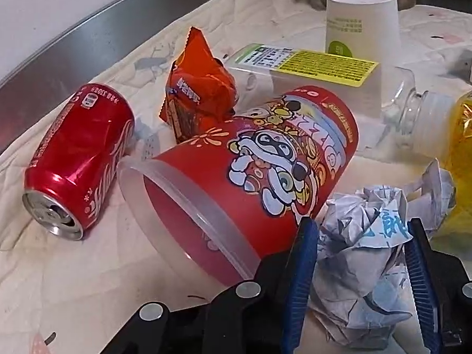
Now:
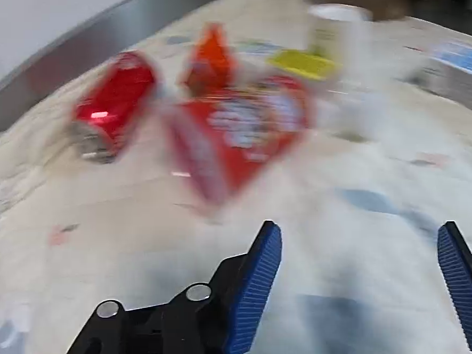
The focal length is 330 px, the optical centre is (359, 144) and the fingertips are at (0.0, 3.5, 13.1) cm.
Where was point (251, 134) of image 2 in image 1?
[285, 184]
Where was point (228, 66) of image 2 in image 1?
[223, 84]
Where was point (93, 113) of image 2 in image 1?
[54, 173]
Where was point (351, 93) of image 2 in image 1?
[397, 100]
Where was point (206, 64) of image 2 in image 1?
[193, 84]
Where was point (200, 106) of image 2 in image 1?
[201, 149]
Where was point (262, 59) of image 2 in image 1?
[266, 70]
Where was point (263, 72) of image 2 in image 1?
[273, 86]
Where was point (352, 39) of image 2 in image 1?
[386, 27]
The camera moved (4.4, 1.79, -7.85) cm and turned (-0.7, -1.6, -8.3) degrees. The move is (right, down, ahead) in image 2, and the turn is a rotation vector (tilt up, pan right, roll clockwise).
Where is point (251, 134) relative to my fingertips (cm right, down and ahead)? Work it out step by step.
Match in image 1: (285, 184)
Lens distortion: too large to triangulate
Depth by eye ≈ 20.5 cm
Right of the camera ≈ -7.0 cm
Down from the camera ≈ -0.6 cm
From the fingertips = (right, down, depth) - fingertips = (-7.0, -0.6, 20.5) - (0.0, 3.5, 13.1) = (-7.0, -4.1, 7.4) cm
Between the fingers? no
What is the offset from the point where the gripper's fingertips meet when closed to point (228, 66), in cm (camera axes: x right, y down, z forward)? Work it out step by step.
Match in image 1: (223, 84)
Lens distortion: too large to triangulate
Depth by eye ≈ 27.3 cm
Right of the camera ≈ -11.8 cm
Down from the camera ≈ -7.0 cm
From the fingertips = (right, down, depth) - fingertips = (-11.8, -7.0, 27.3) - (0.0, 3.5, 13.1) = (-11.8, -10.5, 14.2) cm
Between the fingers? no
